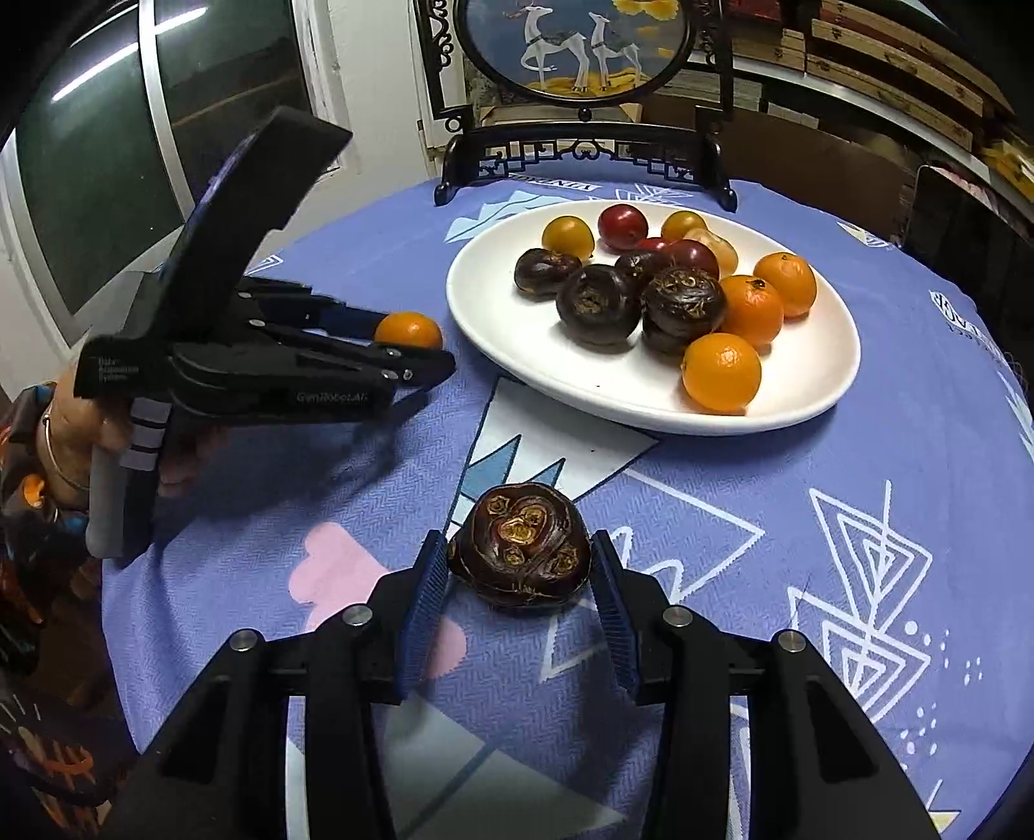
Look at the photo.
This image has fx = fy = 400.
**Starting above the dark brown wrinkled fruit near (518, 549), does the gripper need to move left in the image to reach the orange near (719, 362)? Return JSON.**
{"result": "no"}

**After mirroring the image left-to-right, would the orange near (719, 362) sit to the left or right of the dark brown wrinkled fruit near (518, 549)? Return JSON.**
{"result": "left"}

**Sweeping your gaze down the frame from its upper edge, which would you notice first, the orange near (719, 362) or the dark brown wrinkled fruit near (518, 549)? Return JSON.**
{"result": "the orange"}

